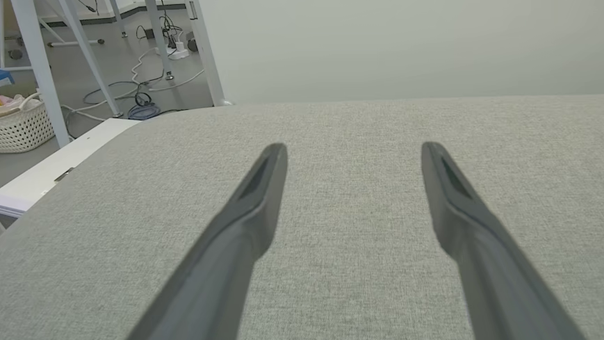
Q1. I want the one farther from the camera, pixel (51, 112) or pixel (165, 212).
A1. Pixel (51, 112)

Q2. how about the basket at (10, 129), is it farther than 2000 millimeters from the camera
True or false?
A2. False

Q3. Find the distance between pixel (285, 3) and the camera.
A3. About 603 millimeters

